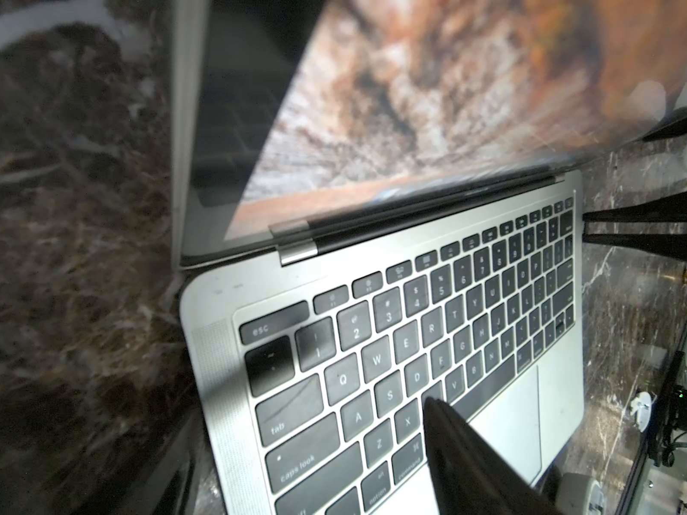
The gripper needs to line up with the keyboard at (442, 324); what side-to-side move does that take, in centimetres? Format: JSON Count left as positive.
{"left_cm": -6.8}
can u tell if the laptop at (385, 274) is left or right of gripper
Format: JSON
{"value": "right"}
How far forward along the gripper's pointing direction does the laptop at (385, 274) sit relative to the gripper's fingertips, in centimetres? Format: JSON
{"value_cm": 4.9}
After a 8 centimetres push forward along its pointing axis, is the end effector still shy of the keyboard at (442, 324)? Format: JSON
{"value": false}
